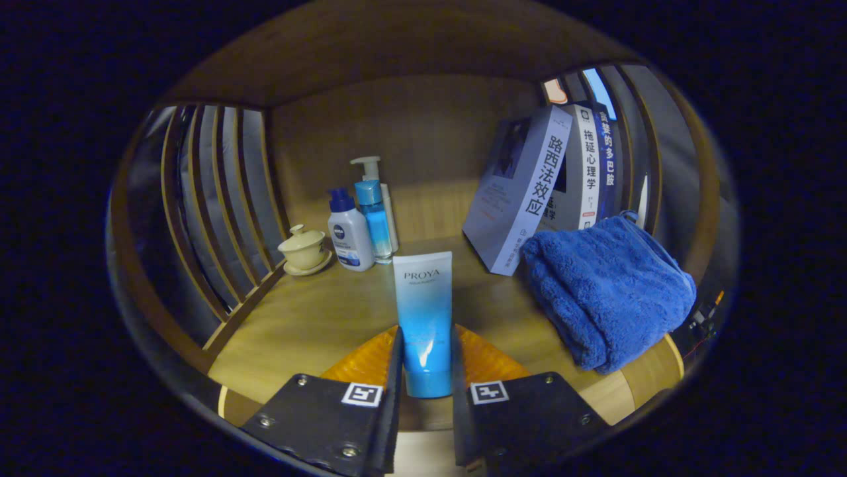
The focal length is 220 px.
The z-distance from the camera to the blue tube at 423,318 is 13.2cm.
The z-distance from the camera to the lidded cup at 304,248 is 28.8cm.
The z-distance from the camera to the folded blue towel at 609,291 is 11.9cm.
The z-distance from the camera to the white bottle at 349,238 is 28.8cm.
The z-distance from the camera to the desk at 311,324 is 20.3cm.
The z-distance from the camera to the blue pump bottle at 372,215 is 30.2cm.
